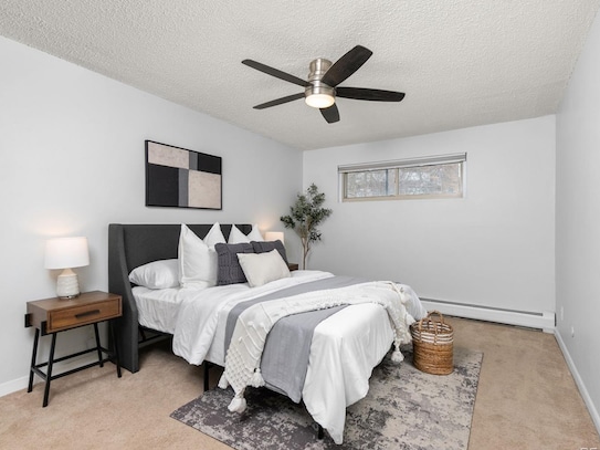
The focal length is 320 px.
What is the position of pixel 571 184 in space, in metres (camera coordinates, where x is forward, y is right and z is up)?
(2.76, 2.33, 0.35)

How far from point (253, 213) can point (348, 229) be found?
1.60m

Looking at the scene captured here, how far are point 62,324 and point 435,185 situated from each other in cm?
446

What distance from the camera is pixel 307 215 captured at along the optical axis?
17.3 ft

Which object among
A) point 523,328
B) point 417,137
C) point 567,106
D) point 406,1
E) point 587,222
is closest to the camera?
point 406,1

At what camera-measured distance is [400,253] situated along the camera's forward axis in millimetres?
4752

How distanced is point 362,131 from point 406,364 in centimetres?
299

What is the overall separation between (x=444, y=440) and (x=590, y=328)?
4.16 feet

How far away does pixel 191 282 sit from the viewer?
276 centimetres

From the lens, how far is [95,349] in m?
2.63

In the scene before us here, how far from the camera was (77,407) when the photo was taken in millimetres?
2114

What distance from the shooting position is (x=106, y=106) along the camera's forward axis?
289cm

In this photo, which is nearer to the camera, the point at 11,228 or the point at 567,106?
the point at 11,228

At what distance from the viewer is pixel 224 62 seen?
259 cm

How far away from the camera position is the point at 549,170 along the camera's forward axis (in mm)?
3795

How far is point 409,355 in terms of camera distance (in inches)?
117

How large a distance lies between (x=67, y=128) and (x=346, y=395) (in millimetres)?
2881

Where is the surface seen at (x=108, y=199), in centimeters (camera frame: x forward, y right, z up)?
(292, -174, 23)

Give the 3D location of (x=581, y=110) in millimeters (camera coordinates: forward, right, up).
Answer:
(2430, 2116, 863)

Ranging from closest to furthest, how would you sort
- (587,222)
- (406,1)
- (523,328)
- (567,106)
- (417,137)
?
(406,1)
(587,222)
(567,106)
(523,328)
(417,137)

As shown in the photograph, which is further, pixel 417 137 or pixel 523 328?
pixel 417 137

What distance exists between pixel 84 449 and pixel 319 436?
127cm

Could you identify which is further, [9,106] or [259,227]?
[259,227]
